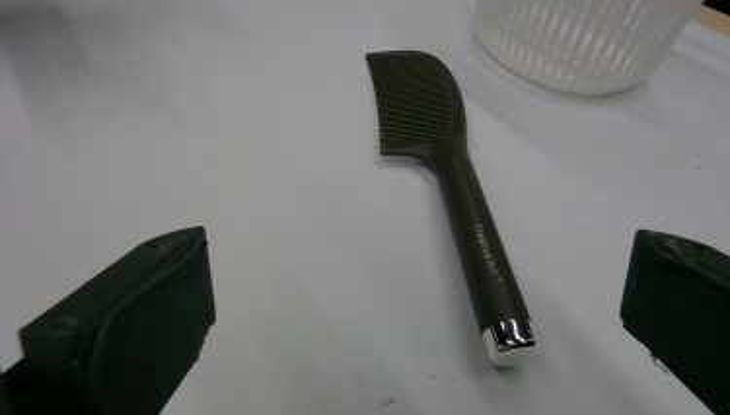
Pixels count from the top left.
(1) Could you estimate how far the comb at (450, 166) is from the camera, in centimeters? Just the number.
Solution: 20.2
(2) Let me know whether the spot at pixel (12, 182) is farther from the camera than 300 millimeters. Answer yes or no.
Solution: No.
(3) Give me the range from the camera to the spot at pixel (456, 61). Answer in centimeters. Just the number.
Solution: 28.9
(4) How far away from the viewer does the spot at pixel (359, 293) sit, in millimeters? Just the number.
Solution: 174
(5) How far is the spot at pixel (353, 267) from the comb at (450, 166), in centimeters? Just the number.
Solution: 6.8
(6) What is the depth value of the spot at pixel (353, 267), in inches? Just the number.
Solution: 7.2
